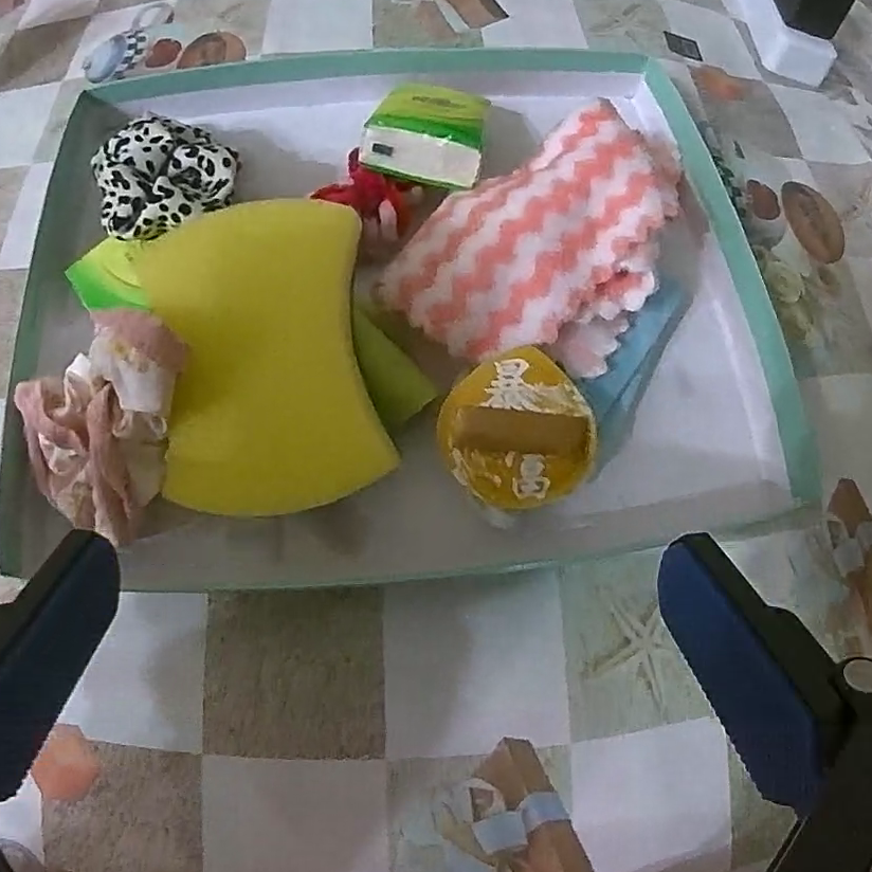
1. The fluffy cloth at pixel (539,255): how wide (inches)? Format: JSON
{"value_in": 2.9}
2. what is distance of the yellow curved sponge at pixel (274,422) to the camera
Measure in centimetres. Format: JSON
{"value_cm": 19.2}
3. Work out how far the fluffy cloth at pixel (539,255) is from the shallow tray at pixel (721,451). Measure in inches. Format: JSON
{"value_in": 4.3}
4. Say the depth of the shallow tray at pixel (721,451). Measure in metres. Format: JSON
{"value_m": 0.230}
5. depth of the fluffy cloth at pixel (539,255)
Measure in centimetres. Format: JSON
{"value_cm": 21.3}
